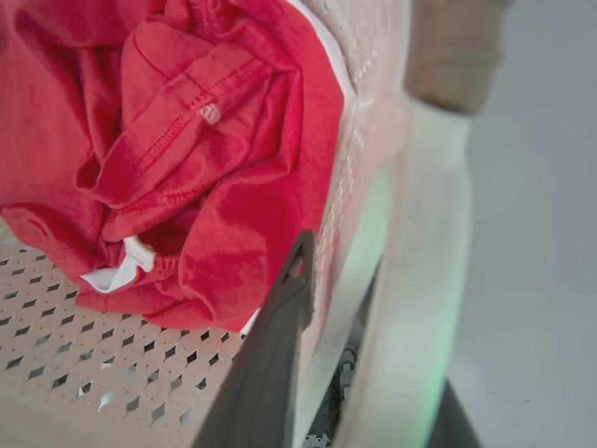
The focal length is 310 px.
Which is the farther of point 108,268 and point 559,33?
point 559,33

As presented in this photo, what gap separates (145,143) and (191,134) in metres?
0.024

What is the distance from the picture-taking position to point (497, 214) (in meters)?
0.383

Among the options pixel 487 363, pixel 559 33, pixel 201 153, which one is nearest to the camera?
pixel 201 153

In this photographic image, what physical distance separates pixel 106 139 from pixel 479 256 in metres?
0.433

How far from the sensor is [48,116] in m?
0.170

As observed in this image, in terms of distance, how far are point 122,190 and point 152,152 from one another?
2.8cm

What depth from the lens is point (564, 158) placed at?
13.79 inches

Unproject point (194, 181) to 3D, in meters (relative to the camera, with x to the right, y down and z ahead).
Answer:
(-0.053, -0.022, 0.162)

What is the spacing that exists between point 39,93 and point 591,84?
51.1 centimetres

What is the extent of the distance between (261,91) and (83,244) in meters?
0.139

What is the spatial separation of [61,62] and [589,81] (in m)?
0.495

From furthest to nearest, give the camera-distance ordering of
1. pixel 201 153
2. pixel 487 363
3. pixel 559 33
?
pixel 487 363 > pixel 559 33 > pixel 201 153

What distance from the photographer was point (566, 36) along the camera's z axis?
307mm

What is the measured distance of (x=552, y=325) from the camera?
1.391 ft

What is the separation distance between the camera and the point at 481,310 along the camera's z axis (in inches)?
17.11

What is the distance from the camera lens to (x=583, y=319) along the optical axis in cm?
41.1

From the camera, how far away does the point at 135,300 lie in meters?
0.196

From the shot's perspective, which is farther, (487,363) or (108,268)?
(487,363)

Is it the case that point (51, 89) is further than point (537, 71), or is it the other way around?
point (537, 71)

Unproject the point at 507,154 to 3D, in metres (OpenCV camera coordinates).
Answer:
(0.261, -0.088, 0.359)

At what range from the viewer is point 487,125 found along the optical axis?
0.351 meters

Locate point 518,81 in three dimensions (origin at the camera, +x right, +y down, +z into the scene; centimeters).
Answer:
(25.7, -16.7, 33.0)
